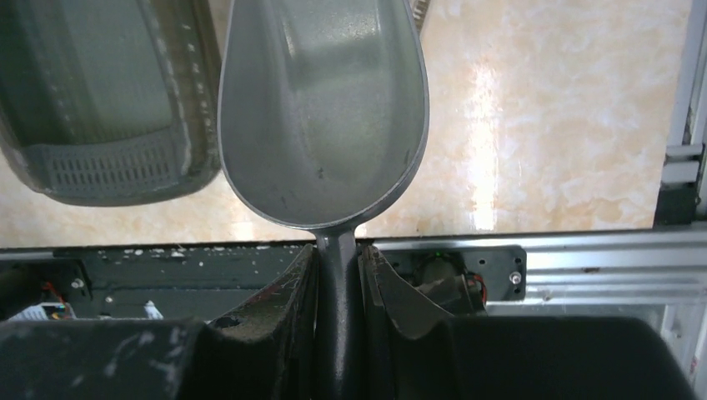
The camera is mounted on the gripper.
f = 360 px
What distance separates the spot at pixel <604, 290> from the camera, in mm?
420 mm.
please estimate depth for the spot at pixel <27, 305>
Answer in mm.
526 mm.
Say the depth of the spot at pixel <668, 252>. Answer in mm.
396 mm.
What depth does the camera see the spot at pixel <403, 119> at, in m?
0.153 m.
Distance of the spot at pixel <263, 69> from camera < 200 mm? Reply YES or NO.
YES.
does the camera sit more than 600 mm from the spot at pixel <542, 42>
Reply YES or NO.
NO.
